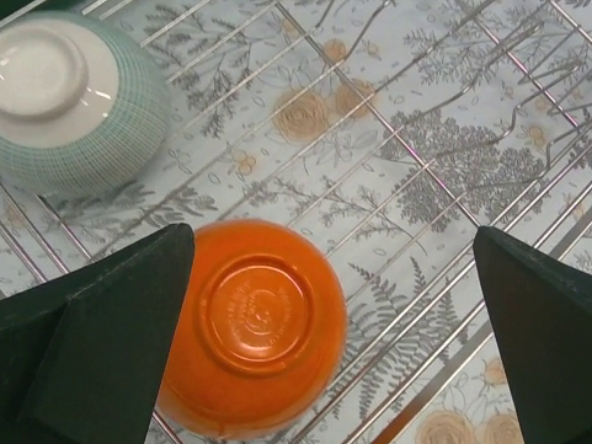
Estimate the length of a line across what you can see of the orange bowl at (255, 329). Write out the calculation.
Actual size ≈ 10.5 cm
Edges: (235, 440), (284, 228)
Size in pixels = sqrt((284 - 235)^2 + (440 - 228)^2) = 218 px
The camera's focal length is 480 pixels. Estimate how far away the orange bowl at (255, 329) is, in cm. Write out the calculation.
Distance = focal length * actual size / size in pixels = 480 * 10.5 / 218 = 23.1 cm
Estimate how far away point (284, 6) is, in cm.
35.7
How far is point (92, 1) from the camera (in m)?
0.335
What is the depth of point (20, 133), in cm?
23.9
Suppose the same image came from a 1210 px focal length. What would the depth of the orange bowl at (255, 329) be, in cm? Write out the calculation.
Distance = focal length * actual size / size in pixels = 1210 * 10.5 / 218 = 58.3 cm
